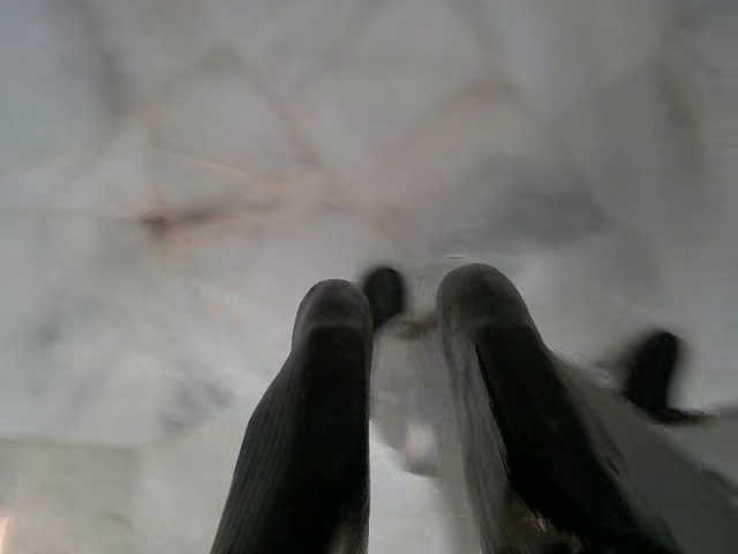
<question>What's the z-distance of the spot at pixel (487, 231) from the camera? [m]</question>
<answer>0.621 m</answer>
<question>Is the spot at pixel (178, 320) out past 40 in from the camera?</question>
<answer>no</answer>
